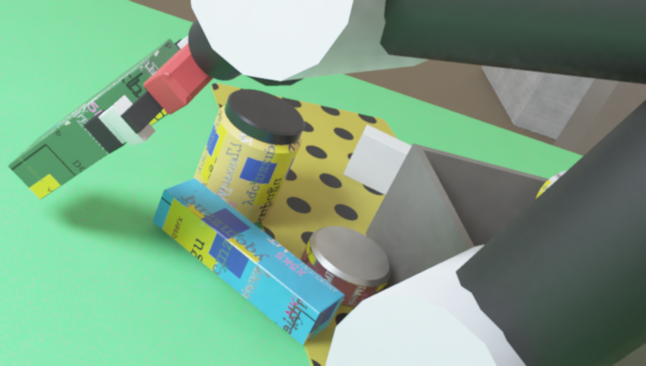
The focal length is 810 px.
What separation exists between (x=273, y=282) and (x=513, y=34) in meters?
0.397

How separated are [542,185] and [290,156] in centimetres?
29.2

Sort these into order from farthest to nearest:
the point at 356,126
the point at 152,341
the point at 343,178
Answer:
the point at 356,126 > the point at 343,178 > the point at 152,341

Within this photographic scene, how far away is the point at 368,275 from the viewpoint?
757mm

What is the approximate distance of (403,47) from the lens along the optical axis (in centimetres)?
39.1

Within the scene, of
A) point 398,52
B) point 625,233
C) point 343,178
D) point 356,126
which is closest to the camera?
point 625,233

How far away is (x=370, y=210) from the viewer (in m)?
0.929

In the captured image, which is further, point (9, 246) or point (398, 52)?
point (9, 246)

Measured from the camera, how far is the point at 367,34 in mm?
379

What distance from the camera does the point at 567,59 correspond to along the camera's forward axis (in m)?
0.345

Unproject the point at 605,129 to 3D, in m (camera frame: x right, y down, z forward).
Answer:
(0.810, -0.154, 2.330)

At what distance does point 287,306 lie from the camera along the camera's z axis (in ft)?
2.273

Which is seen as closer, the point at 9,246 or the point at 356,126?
the point at 9,246

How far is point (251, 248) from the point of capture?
0.714 meters

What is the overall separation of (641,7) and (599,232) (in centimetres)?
9.5

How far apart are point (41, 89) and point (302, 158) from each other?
0.991 feet

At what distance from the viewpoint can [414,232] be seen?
2.578ft

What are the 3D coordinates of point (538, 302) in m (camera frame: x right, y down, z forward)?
(0.098, 0.054, 0.369)

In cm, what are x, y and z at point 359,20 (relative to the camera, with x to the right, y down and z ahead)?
(1.6, -7.3, 36.3)

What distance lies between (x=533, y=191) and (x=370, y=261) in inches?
8.80

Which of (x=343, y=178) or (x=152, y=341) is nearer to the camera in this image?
(x=152, y=341)

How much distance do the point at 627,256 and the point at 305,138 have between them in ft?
2.272

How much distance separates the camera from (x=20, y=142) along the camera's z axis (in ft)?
2.558
